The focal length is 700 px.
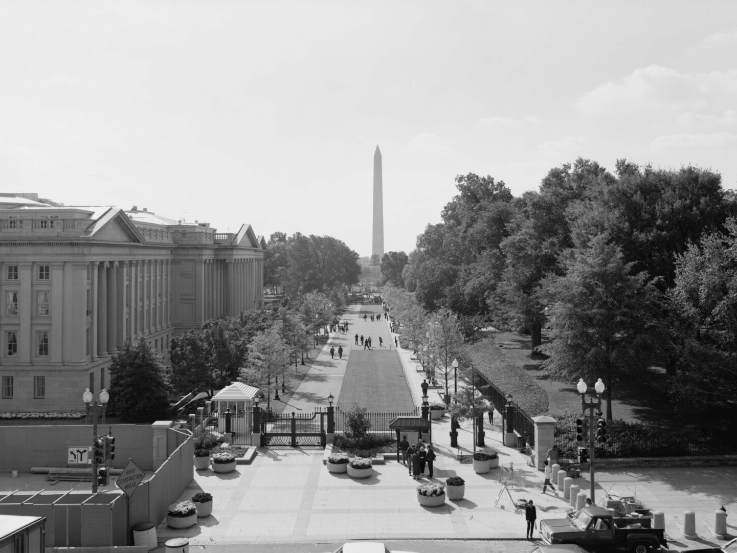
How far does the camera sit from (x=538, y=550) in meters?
19.7

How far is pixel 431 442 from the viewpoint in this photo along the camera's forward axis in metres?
36.6

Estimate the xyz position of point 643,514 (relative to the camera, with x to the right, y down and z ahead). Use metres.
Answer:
(9.06, 7.83, 22.88)

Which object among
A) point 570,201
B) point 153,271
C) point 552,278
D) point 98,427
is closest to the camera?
point 98,427

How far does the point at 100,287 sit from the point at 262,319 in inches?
650

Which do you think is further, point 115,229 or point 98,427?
point 115,229

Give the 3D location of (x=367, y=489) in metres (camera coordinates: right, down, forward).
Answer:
(-0.04, 8.87, 28.95)

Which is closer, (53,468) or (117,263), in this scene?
(53,468)

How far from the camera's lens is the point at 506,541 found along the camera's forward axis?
23235 millimetres

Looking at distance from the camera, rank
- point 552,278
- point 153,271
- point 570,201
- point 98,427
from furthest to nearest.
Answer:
point 153,271 → point 570,201 → point 552,278 → point 98,427

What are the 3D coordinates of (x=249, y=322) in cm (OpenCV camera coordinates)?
(-1088, 416, 6357)

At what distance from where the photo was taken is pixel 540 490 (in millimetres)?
28461

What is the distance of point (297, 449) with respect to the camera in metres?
35.5

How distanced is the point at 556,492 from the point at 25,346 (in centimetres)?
3781

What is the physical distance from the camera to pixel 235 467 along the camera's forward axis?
105ft

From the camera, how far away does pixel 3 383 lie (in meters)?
48.7

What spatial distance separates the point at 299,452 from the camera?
1371 inches

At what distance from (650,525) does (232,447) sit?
20.3 metres

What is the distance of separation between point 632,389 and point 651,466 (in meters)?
16.2

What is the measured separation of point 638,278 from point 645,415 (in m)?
8.48

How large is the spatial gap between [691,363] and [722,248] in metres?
6.44

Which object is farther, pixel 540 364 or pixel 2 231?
pixel 540 364

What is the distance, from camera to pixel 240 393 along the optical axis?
3984 cm
